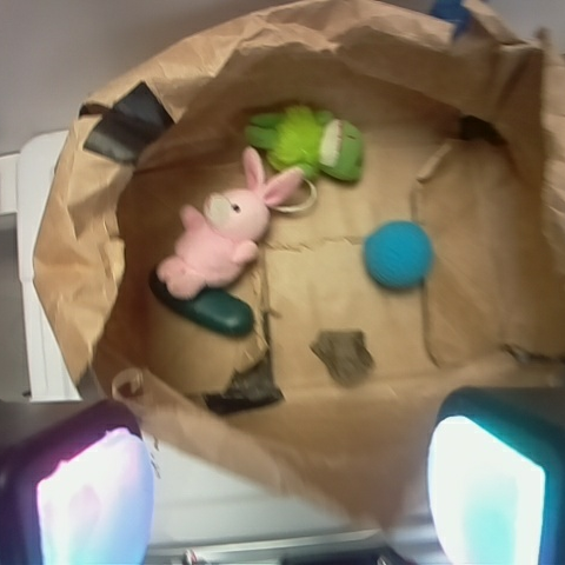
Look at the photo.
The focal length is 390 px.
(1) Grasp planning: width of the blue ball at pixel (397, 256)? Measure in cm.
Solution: 4.0 cm.
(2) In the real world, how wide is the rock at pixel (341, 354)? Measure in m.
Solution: 0.031 m.
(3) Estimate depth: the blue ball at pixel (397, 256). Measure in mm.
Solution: 221 mm.
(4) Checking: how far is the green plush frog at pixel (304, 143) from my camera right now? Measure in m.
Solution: 0.239 m.
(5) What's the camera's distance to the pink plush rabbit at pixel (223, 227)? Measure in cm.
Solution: 22.6 cm.
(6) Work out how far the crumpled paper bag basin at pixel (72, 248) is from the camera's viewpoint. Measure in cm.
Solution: 16.4 cm.
